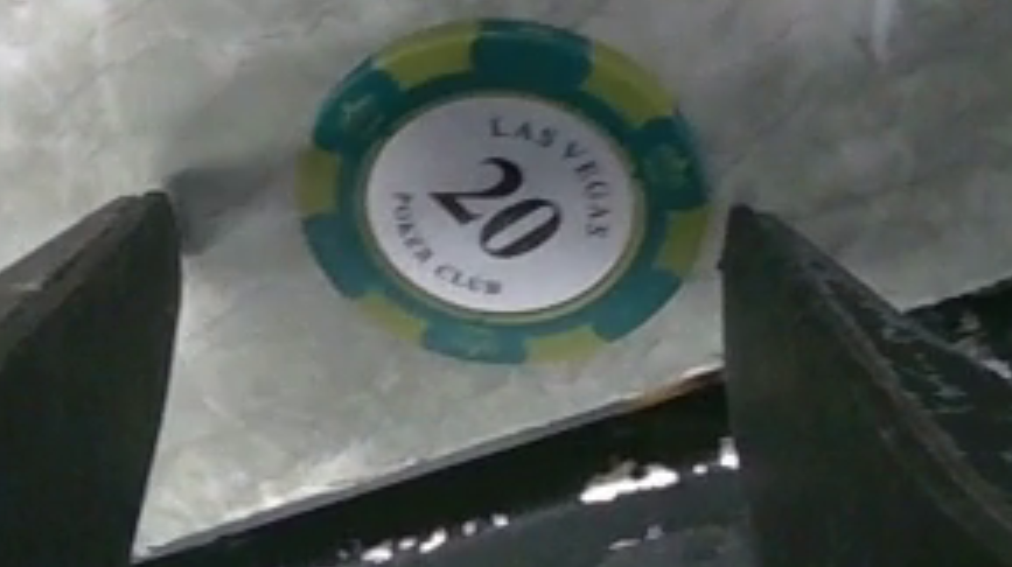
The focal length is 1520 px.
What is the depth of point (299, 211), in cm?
15.3
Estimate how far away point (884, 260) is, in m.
0.152
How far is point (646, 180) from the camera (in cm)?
14.8
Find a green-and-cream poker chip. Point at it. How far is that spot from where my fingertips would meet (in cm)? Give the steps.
Where the fingertips would meet: at (445, 239), depth ≈ 14.9 cm
Green-and-cream poker chip: at (506, 173), depth ≈ 14.8 cm
Forward = object depth − fingertip depth = 14.8 − 14.9 = -0.1 cm
Right of the fingertips ≈ 0.6 cm
Down from the fingertips ≈ -0.7 cm
Total distance = √(forward² + right² + down²) = √((-0.1)² + 0.6² + (-0.7)²) = 0.9 cm
